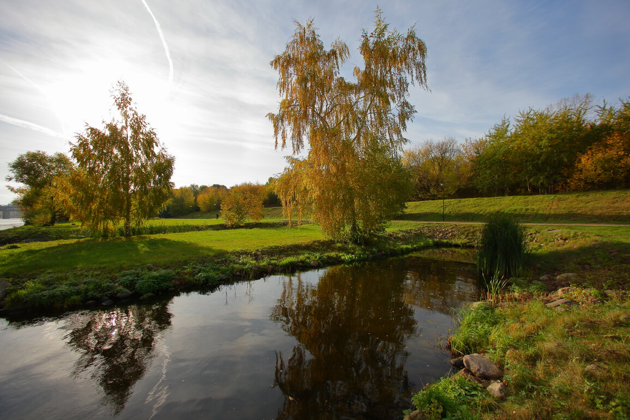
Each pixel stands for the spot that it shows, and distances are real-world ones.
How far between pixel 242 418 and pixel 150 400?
1.67 meters

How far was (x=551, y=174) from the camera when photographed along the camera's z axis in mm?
33064

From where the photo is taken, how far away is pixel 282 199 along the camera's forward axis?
17102mm

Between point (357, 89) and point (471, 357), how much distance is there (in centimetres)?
1569

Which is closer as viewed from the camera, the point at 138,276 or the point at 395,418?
the point at 395,418

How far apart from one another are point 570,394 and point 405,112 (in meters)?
15.7

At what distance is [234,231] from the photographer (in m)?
26.9

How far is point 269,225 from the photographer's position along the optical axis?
33.2 metres

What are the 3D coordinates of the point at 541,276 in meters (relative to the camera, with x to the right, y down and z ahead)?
(8.32, 2.43, 9.69)

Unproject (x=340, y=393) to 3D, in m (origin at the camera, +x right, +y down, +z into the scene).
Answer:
(0.43, 3.11, 4.53)

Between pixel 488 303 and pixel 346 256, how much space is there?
8789mm

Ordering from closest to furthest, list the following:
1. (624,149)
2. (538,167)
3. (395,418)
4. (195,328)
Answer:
(395,418) < (195,328) < (624,149) < (538,167)

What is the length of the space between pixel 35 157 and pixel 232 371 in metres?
49.3

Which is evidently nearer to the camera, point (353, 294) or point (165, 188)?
point (353, 294)

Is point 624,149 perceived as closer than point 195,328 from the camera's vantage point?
No

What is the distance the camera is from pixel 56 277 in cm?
922

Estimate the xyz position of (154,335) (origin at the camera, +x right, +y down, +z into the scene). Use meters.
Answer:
(-4.00, 3.12, 6.72)

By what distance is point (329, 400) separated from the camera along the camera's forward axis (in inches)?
171

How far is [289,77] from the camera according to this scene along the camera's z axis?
659 inches

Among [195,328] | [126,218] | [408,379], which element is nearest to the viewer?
[408,379]

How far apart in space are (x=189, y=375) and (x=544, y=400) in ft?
18.4

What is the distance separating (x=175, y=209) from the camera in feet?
250

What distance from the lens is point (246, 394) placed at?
4.57 meters
